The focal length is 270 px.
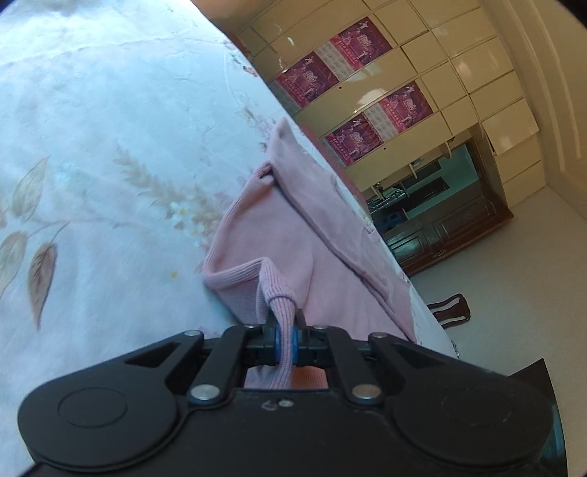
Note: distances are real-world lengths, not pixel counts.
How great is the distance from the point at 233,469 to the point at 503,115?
3290mm

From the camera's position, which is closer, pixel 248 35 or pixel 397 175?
pixel 248 35

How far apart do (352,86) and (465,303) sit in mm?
2422

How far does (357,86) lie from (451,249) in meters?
2.15

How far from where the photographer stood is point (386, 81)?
2046 mm

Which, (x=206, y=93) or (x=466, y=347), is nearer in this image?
(x=206, y=93)

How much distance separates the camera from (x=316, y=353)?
102 mm

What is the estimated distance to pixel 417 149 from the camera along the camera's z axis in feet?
7.96

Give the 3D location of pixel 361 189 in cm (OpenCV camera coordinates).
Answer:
(78.7, -64.2, 279.4)

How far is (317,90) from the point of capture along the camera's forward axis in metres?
2.20

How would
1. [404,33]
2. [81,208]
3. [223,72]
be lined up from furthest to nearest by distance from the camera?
[404,33], [223,72], [81,208]

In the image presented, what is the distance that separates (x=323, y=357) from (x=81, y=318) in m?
0.10

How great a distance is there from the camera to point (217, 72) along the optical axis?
33.9 centimetres

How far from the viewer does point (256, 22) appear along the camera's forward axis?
5.888ft

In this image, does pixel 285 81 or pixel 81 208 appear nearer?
pixel 81 208

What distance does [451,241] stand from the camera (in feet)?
9.72

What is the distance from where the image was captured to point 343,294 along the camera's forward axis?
13.06 inches

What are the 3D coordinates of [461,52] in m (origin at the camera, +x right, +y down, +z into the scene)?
(1.642, -1.855, 1.659)

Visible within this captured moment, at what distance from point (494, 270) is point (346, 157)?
6.631 feet

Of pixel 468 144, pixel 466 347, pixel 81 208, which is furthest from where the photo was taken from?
pixel 468 144

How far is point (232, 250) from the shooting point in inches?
8.04

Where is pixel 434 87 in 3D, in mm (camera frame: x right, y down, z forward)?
(1395, -1533, 1977)

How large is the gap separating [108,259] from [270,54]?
8.472 ft
